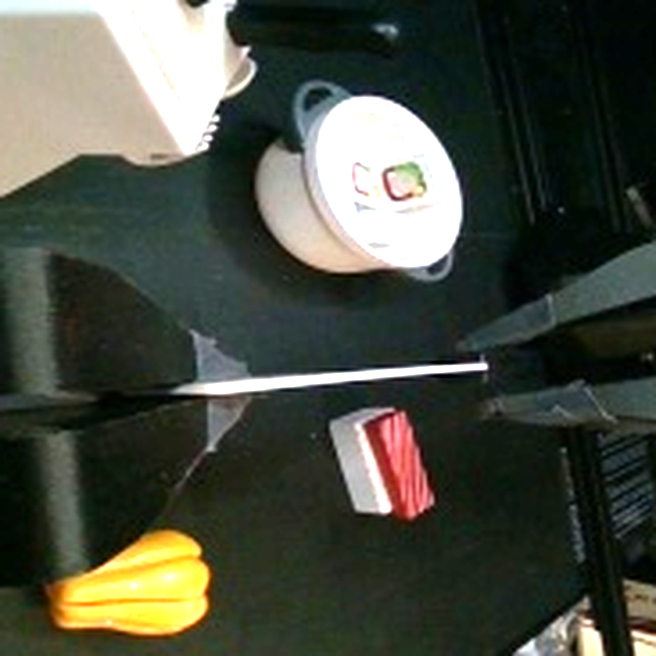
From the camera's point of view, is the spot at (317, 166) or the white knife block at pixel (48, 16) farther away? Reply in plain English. Of the white knife block at pixel (48, 16) and the spot at (317, 166), the camera is farther from the spot at (317, 166).
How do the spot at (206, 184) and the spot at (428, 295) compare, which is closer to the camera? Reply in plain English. Comparing how far the spot at (206, 184) and the spot at (428, 295) are from the camera, the nearer is the spot at (206, 184).
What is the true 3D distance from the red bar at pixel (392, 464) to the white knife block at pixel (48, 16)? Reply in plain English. As the crow flies, the red bar at pixel (392, 464) to the white knife block at pixel (48, 16) is 33.7 cm.
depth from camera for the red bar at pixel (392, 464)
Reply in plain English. From where the picture was taken, the red bar at pixel (392, 464) is about 43.5 cm away.
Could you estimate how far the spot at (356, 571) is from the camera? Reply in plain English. Judging by eye, the spot at (356, 571) is 45.0 cm from the camera.
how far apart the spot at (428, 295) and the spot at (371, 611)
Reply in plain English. As the crow flies, the spot at (428, 295) to the spot at (371, 611) is 28.9 cm.
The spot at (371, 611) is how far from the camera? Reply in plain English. The camera is separated from the spot at (371, 611) by 45.3 cm.
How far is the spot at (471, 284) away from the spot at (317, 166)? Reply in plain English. Measured in 3D, the distance from the spot at (471, 284) to the spot at (317, 166) is 26.0 cm.
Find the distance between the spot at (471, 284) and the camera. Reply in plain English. The photo places the spot at (471, 284) at a depth of 60.4 cm.
